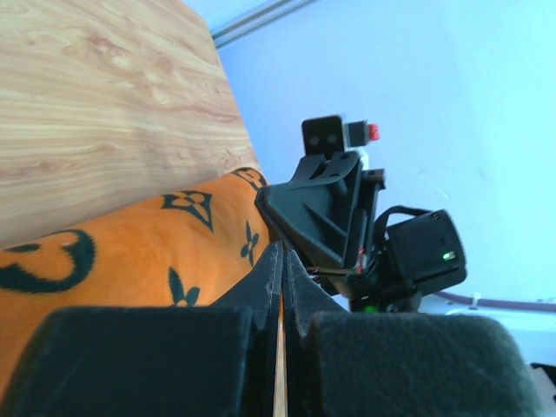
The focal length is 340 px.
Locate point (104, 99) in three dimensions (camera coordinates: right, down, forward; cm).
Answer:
(-15.5, -9.7, 29.1)

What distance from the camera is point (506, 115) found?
63.0 centimetres

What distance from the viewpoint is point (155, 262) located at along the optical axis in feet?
0.673

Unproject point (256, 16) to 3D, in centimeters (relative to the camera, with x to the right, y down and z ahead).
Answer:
(-5.3, -39.1, 67.6)

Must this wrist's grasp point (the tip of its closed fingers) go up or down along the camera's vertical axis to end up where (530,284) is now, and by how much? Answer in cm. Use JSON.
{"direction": "down", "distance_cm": 13.1}

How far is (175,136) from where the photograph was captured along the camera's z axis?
391 mm

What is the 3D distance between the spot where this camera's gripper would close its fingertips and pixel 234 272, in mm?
187

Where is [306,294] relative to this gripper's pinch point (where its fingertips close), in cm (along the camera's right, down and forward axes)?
(0.7, 0.4, -5.8)

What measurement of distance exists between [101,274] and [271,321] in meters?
0.128

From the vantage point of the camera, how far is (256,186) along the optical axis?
413mm

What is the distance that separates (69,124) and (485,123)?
0.679m

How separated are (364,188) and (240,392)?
25.7 centimetres

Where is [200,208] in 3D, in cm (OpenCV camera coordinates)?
(-6.9, -0.2, 28.3)

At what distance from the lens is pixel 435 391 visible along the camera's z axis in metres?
0.030

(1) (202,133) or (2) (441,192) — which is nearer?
(1) (202,133)

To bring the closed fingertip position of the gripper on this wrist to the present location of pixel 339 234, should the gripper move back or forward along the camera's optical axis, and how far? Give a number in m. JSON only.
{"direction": "forward", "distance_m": 0.089}

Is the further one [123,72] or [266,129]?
[266,129]

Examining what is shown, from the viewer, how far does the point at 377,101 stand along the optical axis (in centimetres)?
67.6

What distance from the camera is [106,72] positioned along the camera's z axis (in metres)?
0.306

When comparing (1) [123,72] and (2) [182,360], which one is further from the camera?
(1) [123,72]

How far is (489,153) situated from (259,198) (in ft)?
2.057

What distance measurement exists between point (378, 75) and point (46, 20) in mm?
564

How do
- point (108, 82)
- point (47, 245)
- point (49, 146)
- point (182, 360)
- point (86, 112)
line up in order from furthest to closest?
1. point (108, 82)
2. point (86, 112)
3. point (49, 146)
4. point (47, 245)
5. point (182, 360)

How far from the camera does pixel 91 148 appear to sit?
0.259 metres

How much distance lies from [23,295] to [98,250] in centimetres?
4.3

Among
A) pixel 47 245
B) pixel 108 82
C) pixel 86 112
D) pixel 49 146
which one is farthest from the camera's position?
pixel 108 82

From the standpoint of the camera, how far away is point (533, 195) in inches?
25.49
